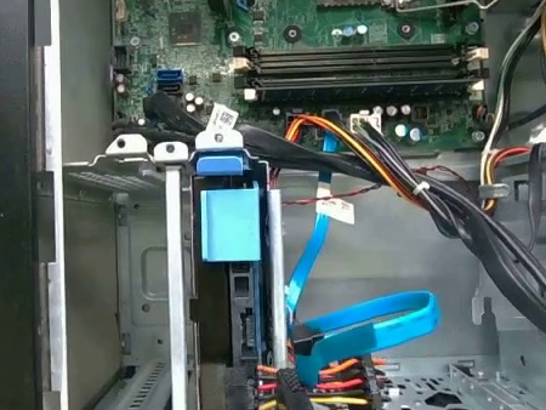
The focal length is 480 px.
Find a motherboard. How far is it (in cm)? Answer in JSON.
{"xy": [261, 12], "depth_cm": 31.9}
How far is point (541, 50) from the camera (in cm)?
29.3
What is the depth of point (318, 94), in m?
0.30
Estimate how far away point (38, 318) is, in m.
0.16
